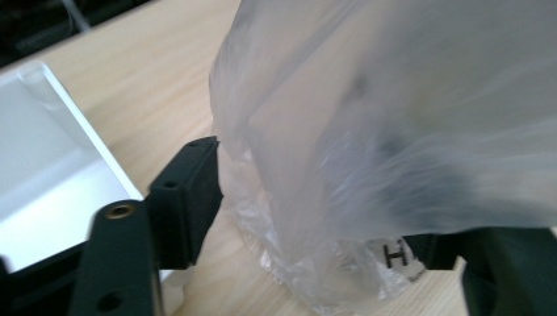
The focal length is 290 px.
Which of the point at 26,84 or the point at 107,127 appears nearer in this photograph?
the point at 26,84

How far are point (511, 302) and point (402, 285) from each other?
0.147m

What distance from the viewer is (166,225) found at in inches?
2.90

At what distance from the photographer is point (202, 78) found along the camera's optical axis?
11.92 inches

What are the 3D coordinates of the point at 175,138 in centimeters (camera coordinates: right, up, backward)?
(-9.5, 1.8, -26.1)

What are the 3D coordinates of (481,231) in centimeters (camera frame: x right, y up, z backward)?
(4.8, -1.7, -6.7)

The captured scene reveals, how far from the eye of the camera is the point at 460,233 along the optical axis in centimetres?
7.3

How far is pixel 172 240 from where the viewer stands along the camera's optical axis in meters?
0.075

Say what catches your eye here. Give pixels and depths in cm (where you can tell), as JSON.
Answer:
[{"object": "white tray", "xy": [45, 171], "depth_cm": 24.6}, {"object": "plastic bag", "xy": [394, 132]}]

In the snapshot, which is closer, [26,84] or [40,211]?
[26,84]

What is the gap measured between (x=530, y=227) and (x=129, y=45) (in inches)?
15.56

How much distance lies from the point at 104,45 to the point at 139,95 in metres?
0.112

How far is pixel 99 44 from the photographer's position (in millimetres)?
346

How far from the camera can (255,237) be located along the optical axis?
205 mm

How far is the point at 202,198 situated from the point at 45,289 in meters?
0.040

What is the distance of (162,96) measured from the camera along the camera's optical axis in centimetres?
29.2

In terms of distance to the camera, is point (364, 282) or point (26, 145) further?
point (26, 145)

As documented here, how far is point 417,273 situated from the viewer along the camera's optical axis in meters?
0.187
